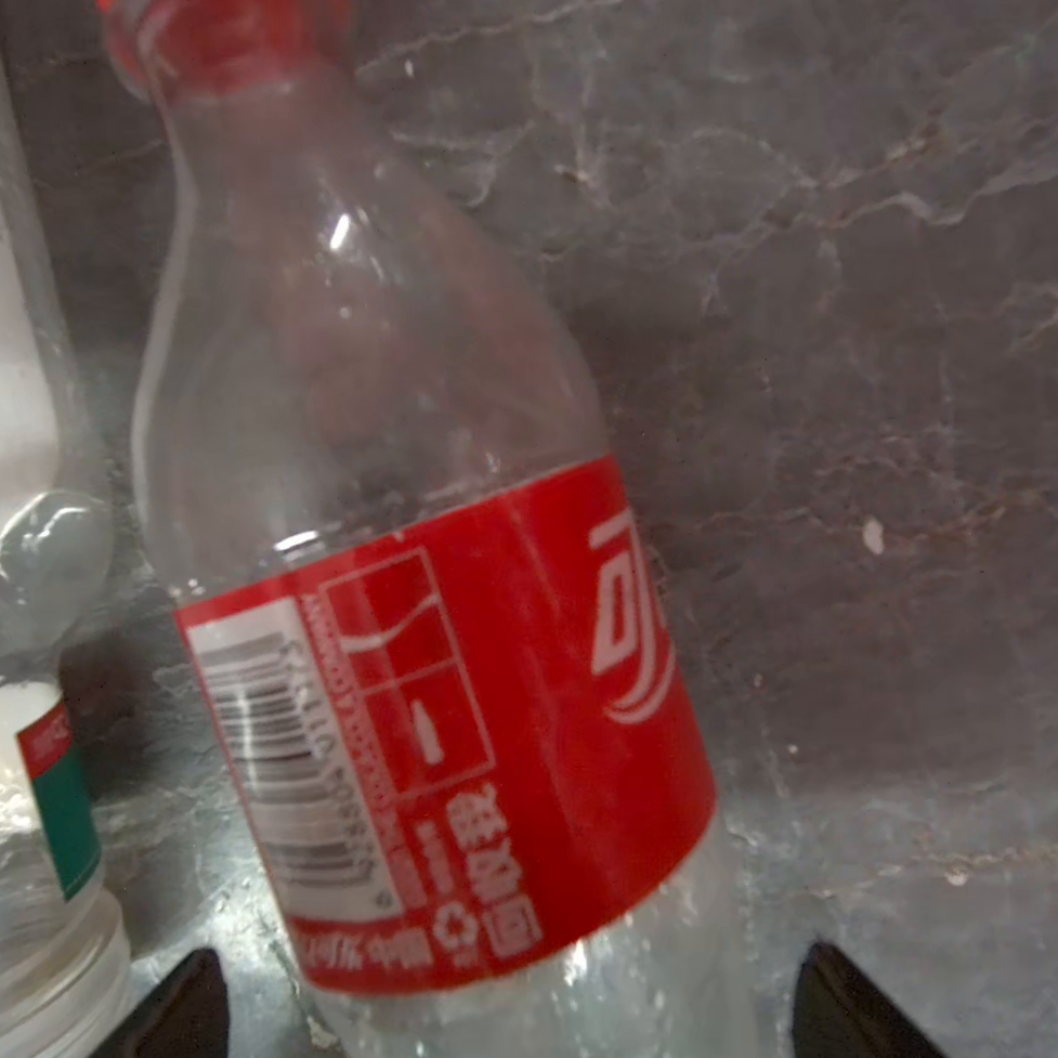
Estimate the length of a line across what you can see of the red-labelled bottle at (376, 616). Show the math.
Real size ~ 5.2 cm
Opposite edges: (199, 672), (637, 536)
Size in pixels = sqrt((637 - 199)**2 + (672 - 536)**2) = 459 px
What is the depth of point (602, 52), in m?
0.126
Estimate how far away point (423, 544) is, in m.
0.074
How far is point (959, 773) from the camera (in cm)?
14.0
